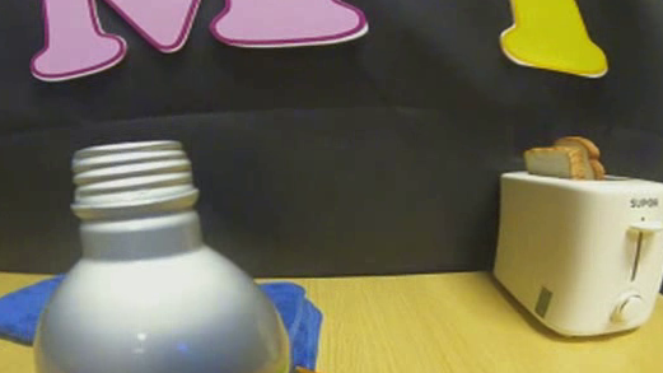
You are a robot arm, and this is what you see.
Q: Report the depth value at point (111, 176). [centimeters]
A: 8.3 centimeters.
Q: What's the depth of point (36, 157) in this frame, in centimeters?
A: 38.6 centimeters.
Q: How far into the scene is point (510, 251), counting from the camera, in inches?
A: 16.3 inches.
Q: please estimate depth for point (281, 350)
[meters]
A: 0.103 meters.
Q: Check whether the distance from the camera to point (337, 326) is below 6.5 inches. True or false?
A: False.
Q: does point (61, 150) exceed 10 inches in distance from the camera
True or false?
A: True.
